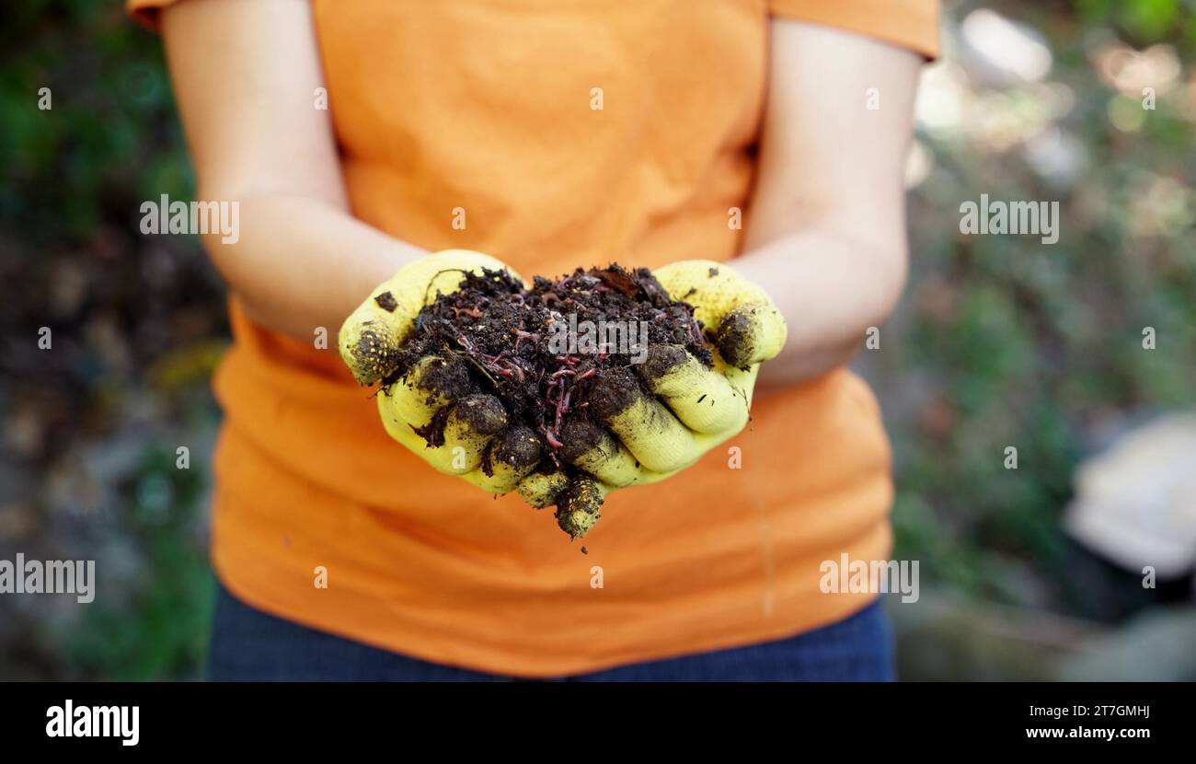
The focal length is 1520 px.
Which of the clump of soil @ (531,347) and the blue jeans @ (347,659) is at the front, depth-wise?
the clump of soil

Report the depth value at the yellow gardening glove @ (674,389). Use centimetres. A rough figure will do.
68 cm

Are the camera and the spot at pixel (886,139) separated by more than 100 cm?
no

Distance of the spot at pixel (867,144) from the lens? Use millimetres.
843 mm

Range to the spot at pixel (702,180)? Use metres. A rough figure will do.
0.84 m

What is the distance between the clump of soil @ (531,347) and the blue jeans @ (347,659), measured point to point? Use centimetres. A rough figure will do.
24 cm

